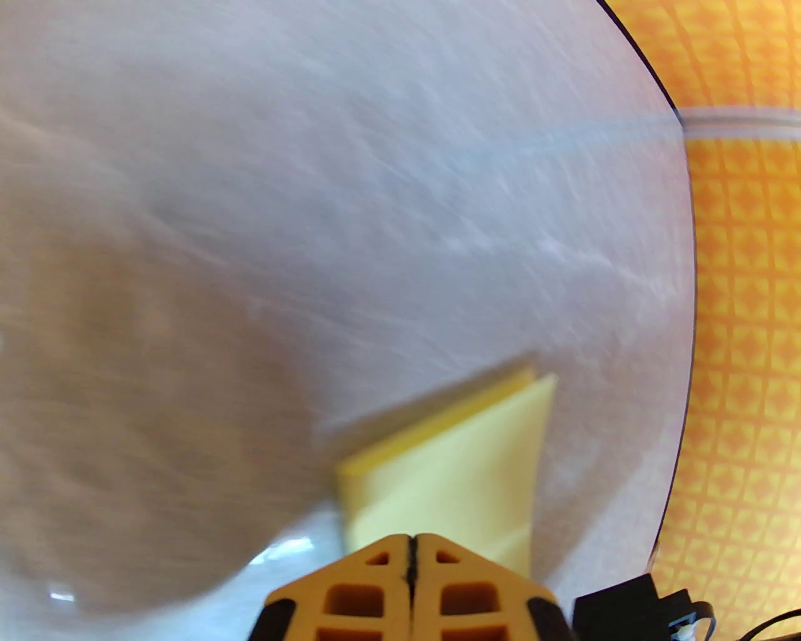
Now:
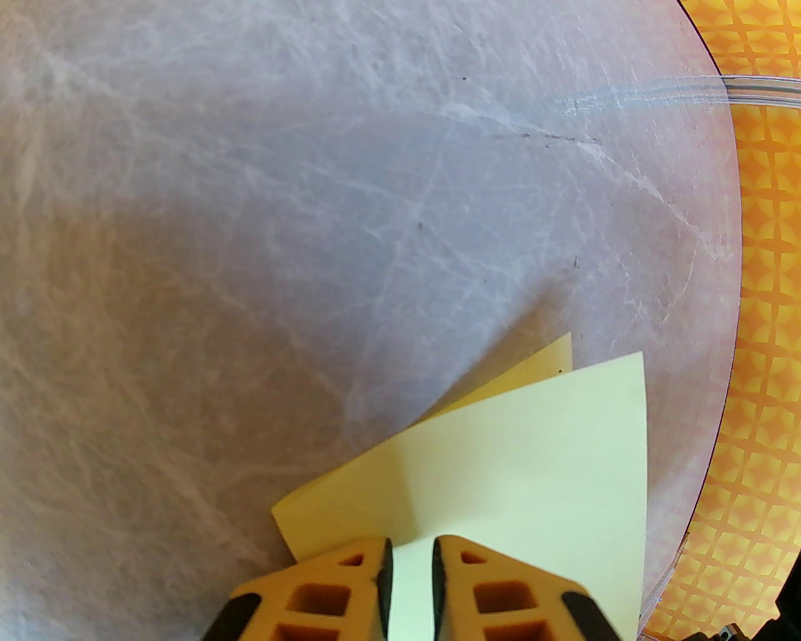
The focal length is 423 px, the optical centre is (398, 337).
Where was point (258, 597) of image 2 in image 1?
on the gripper
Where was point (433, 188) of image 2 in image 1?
[434, 311]
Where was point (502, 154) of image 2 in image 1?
[481, 272]
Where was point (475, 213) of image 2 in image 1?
[462, 322]
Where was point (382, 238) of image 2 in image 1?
[401, 354]
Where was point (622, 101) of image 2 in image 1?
[576, 188]
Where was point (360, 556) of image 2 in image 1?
on the gripper
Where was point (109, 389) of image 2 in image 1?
[229, 478]
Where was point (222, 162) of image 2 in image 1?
[297, 314]
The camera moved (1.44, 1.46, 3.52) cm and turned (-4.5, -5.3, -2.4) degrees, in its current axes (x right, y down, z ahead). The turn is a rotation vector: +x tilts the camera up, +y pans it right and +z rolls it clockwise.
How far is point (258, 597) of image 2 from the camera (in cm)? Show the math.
In image 1: it moves with the camera, so can't triangulate
Depth ≈ 6.0 cm
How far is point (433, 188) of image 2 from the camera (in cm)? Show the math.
In image 1: (434, 311)
Lens distortion: too large to triangulate
Depth ≈ 8.3 cm
